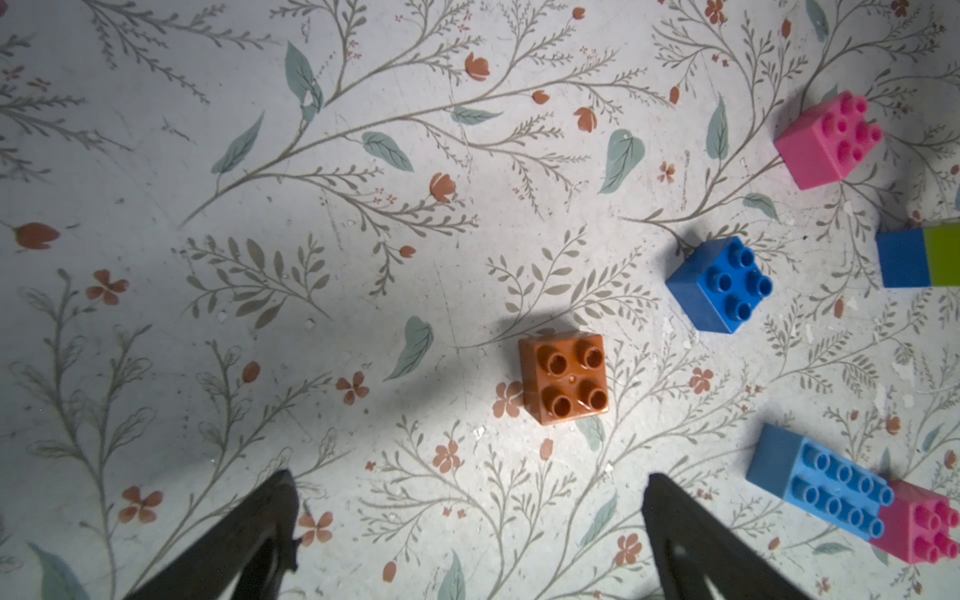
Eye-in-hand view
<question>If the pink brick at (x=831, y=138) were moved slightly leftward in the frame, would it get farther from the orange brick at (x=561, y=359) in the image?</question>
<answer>no</answer>
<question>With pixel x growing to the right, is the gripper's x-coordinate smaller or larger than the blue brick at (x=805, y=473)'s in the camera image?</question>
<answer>smaller</answer>
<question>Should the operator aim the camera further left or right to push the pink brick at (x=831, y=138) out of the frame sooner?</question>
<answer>left</answer>
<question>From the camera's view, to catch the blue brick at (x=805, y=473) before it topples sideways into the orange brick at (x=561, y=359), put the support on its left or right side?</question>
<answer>left</answer>
